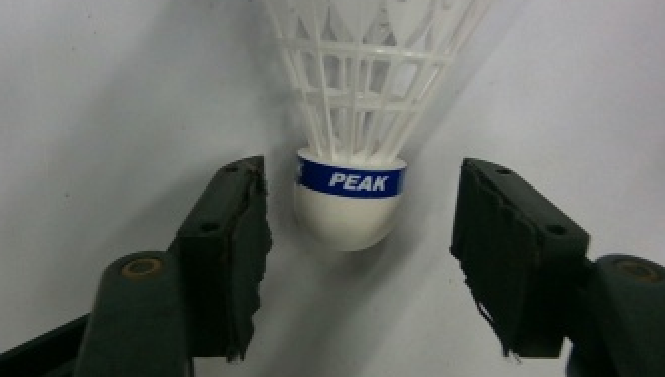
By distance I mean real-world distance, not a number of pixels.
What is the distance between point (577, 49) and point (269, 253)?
4.22 inches

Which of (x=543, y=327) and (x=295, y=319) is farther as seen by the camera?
(x=295, y=319)

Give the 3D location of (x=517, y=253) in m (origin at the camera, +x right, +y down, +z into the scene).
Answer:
(0.031, 0.011, 0.073)

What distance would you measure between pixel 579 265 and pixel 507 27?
0.082m

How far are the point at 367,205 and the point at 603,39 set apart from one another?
0.094 meters

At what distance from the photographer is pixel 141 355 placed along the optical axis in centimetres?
5.0

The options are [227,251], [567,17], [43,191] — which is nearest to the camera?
[227,251]

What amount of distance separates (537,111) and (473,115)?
20 mm

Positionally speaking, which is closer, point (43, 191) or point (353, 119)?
point (353, 119)

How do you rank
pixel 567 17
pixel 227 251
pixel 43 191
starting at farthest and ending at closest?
pixel 567 17
pixel 43 191
pixel 227 251

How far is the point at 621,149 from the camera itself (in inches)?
5.19

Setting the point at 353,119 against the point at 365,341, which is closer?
the point at 353,119

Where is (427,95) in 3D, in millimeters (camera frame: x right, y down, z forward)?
(17, -17, 80)

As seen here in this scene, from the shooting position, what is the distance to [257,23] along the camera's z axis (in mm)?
113

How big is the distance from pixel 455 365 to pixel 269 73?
0.097 metres

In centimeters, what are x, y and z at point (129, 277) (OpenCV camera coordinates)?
(-3.0, 1.3, 6.3)

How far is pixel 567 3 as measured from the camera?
127mm

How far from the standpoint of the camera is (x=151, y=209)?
0.110 meters

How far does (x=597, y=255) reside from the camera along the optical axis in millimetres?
132

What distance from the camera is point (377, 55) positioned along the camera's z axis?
0.230ft

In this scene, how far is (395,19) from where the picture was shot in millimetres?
67

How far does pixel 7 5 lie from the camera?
0.337 feet

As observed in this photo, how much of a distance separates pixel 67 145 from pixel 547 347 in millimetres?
114
